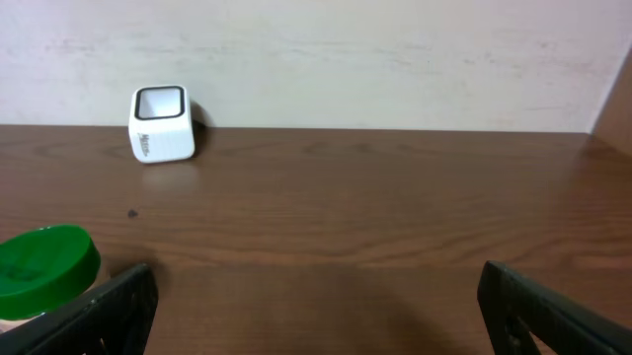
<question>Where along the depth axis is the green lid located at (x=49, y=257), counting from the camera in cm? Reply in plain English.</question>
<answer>The depth of the green lid located at (x=49, y=257) is 21.0 cm.</answer>
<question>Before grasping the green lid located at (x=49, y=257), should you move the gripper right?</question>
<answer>No</answer>
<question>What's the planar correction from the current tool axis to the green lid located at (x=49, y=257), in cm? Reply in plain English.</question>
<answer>The sideways and vertical offset from the gripper's axis to the green lid located at (x=49, y=257) is 17.5 cm to the left and 6.5 cm down.</answer>
